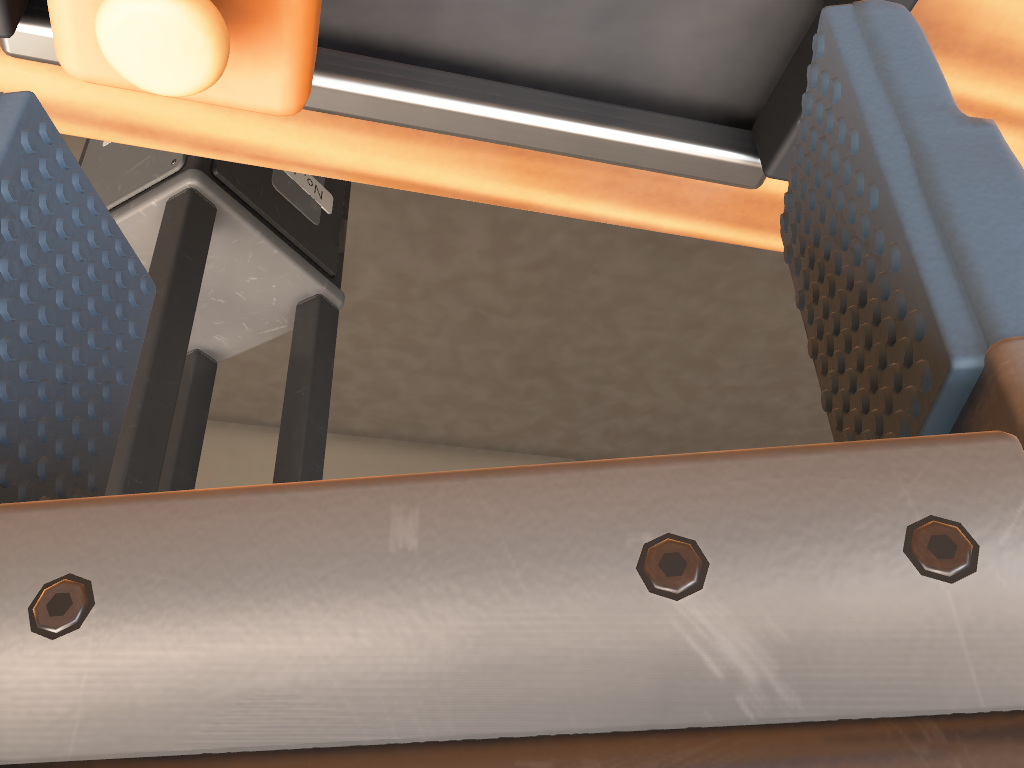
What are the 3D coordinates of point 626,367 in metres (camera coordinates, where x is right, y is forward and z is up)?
(0.201, 1.644, 0.029)

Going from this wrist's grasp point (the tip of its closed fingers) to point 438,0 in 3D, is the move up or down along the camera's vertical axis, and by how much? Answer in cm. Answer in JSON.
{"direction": "up", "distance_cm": 6.1}

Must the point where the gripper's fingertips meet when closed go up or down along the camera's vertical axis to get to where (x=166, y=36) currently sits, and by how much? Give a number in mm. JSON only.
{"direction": "up", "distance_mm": 29}

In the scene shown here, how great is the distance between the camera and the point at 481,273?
143.1cm

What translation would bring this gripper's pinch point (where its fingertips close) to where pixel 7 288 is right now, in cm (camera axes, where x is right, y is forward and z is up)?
(-4.8, -2.0, -1.9)

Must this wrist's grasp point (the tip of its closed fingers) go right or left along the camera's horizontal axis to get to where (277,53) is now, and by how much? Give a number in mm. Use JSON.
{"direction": "left", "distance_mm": 36}

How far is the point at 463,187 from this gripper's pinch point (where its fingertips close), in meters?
0.164

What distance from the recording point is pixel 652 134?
239 mm

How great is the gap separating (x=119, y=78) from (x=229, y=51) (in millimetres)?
34

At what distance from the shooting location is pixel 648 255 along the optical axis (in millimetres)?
1408

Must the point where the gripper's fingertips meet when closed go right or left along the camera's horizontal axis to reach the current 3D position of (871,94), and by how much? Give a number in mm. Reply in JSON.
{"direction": "right", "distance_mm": 48}

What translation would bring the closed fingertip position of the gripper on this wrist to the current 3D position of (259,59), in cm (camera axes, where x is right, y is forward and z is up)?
(-4.0, 5.6, 3.4)

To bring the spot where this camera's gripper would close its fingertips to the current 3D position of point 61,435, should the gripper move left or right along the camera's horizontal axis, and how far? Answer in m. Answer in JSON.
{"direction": "left", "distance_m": 0.046}

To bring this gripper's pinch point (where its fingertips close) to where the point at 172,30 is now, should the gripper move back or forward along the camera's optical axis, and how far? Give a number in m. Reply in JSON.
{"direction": "forward", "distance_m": 0.030}

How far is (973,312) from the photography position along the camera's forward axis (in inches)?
3.22

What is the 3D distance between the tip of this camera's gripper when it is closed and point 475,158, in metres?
0.156

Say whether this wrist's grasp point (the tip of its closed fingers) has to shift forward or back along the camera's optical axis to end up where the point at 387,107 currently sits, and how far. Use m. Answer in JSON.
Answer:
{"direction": "forward", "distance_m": 0.100}

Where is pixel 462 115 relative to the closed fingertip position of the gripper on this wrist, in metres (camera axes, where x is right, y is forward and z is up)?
(-0.002, 0.102, 0.036)

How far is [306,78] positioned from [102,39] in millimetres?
42

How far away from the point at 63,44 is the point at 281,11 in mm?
44
